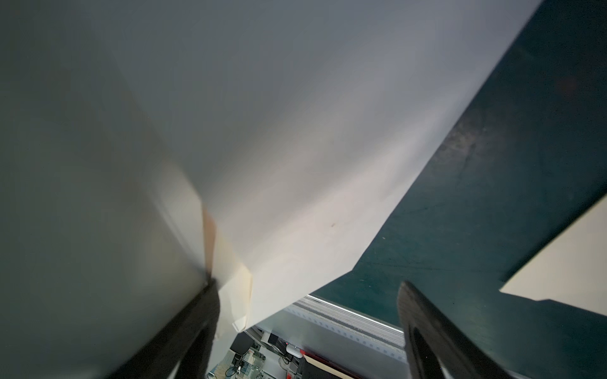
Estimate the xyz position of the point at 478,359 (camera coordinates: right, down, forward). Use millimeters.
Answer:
(49, 47, 59)

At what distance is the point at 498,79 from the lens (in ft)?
0.25

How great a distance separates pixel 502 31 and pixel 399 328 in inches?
11.81

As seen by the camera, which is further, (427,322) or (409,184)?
(409,184)

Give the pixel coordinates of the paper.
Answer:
(262,130)

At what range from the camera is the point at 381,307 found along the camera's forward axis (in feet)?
0.80

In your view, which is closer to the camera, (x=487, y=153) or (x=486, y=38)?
(x=486, y=38)

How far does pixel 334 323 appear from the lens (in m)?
0.35

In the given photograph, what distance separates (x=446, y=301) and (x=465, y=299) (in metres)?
0.02

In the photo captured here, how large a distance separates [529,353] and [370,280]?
0.468 ft

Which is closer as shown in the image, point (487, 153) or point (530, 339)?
point (487, 153)

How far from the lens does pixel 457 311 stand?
18.7 cm

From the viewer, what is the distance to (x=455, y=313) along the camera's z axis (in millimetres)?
190

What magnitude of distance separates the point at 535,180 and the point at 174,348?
0.513 feet

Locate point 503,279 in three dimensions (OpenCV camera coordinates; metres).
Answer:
(0.132, 0.063, 0.141)

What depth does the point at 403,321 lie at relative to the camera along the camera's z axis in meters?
0.09

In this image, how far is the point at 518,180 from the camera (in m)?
0.10

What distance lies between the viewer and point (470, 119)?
8.8 cm
